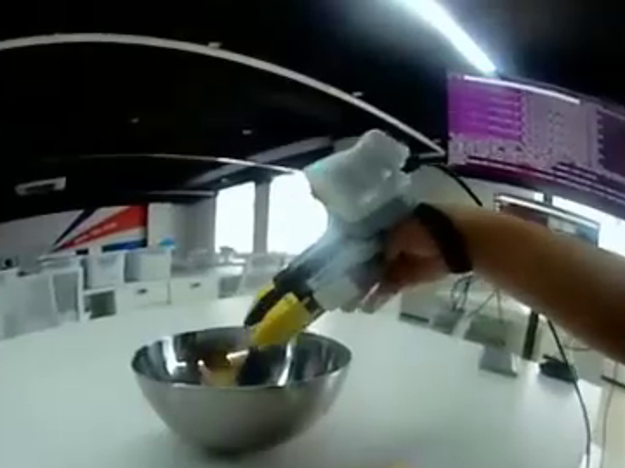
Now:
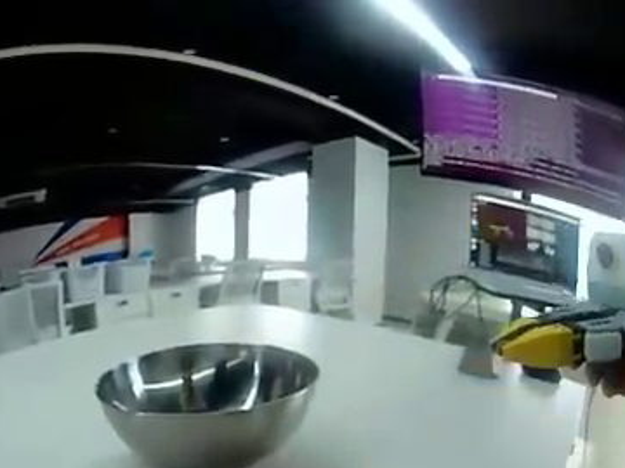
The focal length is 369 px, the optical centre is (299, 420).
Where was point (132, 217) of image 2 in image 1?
[152, 207]
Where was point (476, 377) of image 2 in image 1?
[496, 373]
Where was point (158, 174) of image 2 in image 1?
[179, 165]
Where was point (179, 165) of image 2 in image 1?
[200, 157]
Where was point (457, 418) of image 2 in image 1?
[478, 410]
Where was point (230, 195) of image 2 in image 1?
[250, 187]
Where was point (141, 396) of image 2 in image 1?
[174, 373]
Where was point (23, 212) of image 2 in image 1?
[42, 199]
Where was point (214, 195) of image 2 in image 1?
[234, 187]
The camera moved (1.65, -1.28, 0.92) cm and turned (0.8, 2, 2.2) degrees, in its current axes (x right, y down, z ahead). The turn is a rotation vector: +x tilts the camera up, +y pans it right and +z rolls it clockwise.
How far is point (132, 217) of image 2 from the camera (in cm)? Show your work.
Match in image 1: (152, 207)
Lens distortion: too large to triangulate
Estimated depth ≈ 600.1 cm
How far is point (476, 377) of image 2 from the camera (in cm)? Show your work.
Match in image 1: (496, 373)
Lens distortion: too large to triangulate
Estimated depth ≈ 61.2 cm
